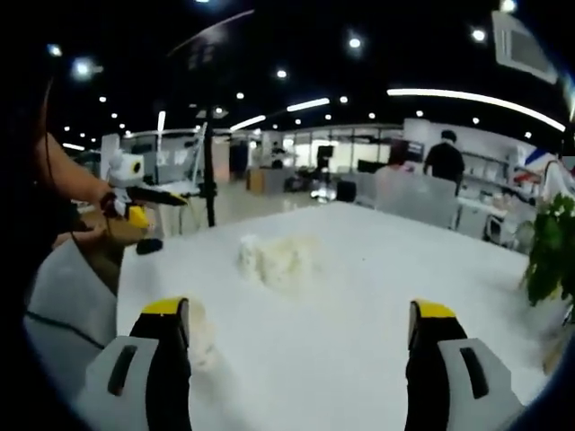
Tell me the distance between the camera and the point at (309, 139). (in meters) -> 5.24 m
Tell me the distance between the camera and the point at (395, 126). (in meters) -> 4.23 m
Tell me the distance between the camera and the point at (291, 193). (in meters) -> 5.42 m
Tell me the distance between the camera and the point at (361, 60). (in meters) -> 2.14 m
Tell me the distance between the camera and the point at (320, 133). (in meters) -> 5.18 m
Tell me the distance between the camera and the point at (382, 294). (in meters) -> 0.35 m
